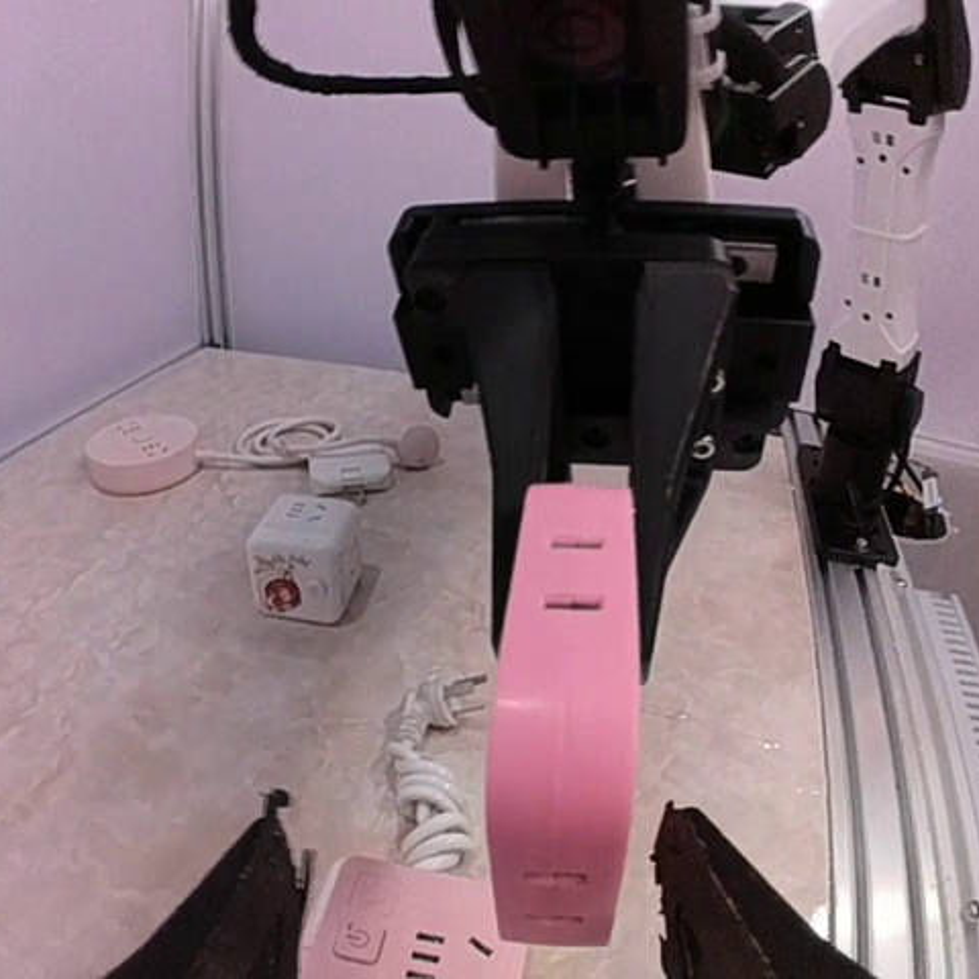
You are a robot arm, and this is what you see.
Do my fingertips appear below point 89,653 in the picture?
Yes.
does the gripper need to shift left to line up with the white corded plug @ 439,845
yes
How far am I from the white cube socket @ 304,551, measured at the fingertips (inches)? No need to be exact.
Approximately 13 in.
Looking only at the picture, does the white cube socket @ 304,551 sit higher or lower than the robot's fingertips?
In the picture, the white cube socket @ 304,551 appears higher than the robot's fingertips.
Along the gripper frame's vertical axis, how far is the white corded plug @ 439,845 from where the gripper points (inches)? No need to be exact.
You'd move 6 in down.
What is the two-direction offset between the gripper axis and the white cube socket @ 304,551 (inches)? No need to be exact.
Move 4 in left and 5 in down.
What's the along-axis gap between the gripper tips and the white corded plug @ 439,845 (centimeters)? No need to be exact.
11 cm in the pointing direction.
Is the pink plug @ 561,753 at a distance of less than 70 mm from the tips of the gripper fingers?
yes
